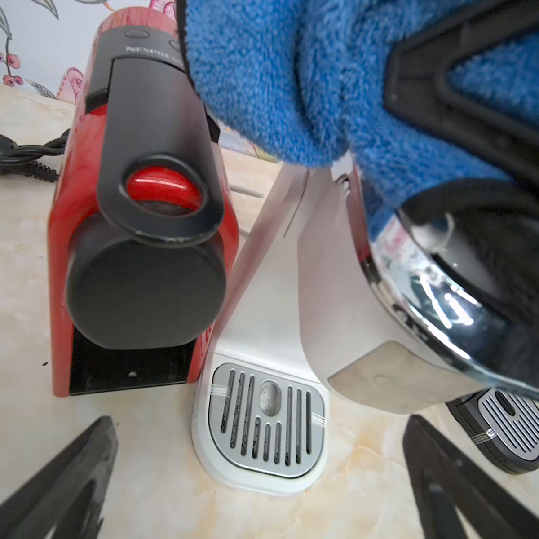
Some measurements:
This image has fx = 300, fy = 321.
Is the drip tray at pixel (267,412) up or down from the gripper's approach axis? It's down in the gripper's frame.
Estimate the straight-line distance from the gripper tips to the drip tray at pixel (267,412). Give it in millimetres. It's 173 mm.
